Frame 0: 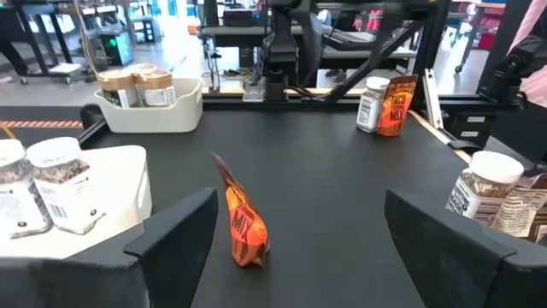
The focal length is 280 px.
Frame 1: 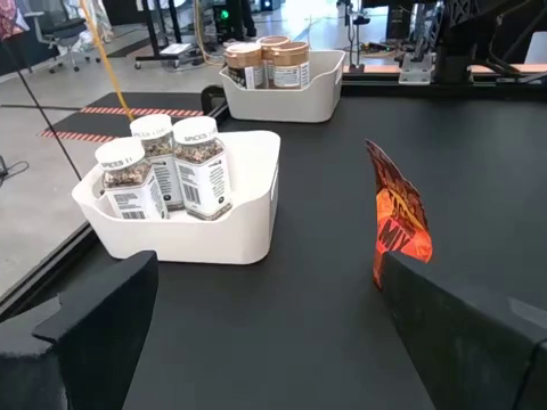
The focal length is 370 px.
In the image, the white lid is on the left.
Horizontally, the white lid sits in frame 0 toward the right.
